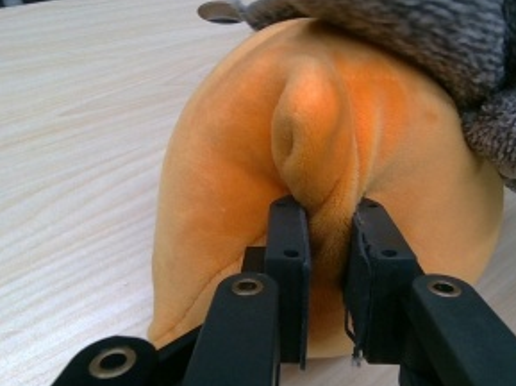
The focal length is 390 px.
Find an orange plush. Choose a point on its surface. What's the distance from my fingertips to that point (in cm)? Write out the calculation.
Where the fingertips would meet: at (324, 235), depth ≈ 11.4 cm
Orange plush: at (318, 122), depth ≈ 8.8 cm
Ahead = object depth - fingertip depth = 8.8 - 11.4 = -2.6 cm
Right of the fingertips ≈ -0.3 cm
Down from the fingertips ≈ -2.7 cm
Total distance = √(ahead² + right² + down²) = √((-2.6)² + (-0.3)² + (-2.7)²) = 3.8 cm
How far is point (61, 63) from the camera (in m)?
0.287
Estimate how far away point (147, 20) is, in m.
0.341
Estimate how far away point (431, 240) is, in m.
0.127
